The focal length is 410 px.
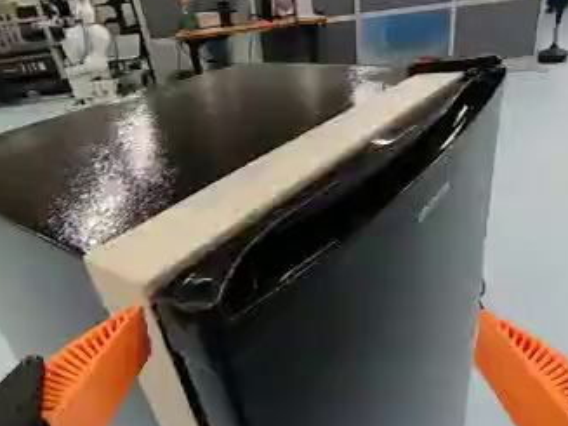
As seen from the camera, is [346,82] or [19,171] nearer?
[19,171]

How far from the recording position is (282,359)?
21.1 cm

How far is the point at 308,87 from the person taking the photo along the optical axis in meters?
0.48

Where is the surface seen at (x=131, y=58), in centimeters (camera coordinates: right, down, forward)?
(-98.2, -99.5, 280.5)

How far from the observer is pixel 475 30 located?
3.73m

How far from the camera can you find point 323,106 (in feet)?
1.32

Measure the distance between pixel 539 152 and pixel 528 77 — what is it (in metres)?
1.94

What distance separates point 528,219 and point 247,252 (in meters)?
1.76

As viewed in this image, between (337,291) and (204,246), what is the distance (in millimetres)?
86

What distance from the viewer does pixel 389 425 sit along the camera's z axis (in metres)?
0.37

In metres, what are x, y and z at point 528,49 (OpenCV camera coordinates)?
(2.365, -1.574, 3.866)

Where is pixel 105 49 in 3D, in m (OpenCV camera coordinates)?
(-1.057, -0.966, 2.587)

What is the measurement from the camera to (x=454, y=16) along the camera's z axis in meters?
3.66

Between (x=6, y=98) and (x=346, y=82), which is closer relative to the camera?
(x=346, y=82)

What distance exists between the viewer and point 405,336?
1.177 ft

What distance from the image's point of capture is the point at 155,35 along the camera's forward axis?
3.30 meters

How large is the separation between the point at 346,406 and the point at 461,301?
0.946 feet

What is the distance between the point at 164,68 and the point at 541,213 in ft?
9.64

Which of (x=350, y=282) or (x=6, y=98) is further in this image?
(x=6, y=98)

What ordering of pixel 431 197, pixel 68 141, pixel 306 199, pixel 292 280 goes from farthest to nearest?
pixel 68 141 → pixel 431 197 → pixel 306 199 → pixel 292 280

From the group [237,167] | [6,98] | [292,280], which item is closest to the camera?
[292,280]

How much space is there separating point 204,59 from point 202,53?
54mm

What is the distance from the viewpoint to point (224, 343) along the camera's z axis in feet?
0.59
